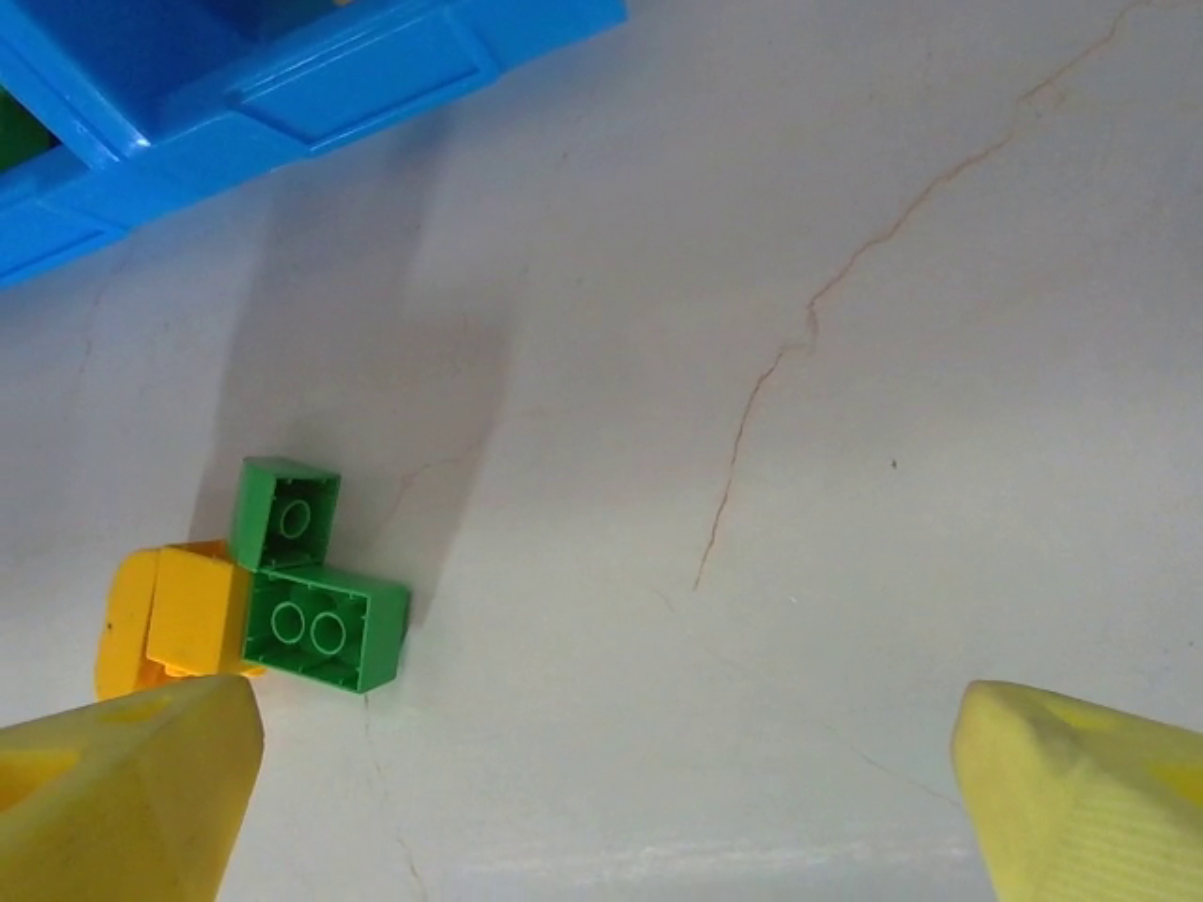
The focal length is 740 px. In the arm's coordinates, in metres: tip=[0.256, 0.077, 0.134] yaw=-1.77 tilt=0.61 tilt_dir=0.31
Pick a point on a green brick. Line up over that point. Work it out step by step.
Green brick: at (324, 624)
Spot straight below the gripper: (746, 593)
Error right in the image ≈ -0.130 m
Error up in the image ≈ -0.014 m
Image right, in the arm's axes = (cos(yaw), sin(yaw)) = (cos(-1.77), sin(-1.77)) = (-0.198, -0.980)
Image up, in the arm's axes = (-sin(yaw), cos(yaw)) = (0.980, -0.198)
Move = error right · image right + error up · image up = -0.130 · (-0.198, -0.980) + (-0.014) · (0.980, -0.198) = (0.012, 0.130) m
Target = tip + move = (0.256, 0.077) + (0.012, 0.130) = (0.268, 0.207) m
Length of the move = √(0.012² + 0.130²) = 0.131 m
Lined up before moving (within 0.02 m)? 0.131 ≥ 0.02, so no
